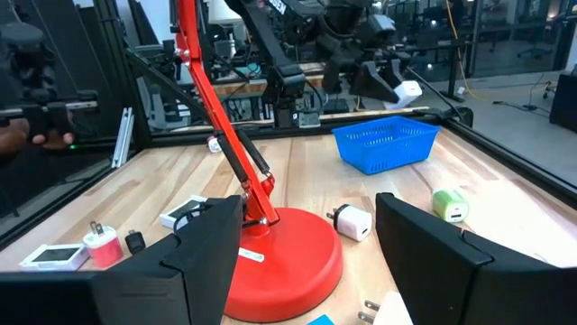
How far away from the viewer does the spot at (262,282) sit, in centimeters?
26.7 centimeters.
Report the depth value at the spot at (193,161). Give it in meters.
0.632 meters.
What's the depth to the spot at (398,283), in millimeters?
91 millimeters.
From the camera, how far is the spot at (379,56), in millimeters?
492 millimeters.
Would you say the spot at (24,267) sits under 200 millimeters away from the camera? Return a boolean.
False
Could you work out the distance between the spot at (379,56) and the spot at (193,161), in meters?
0.416 meters.
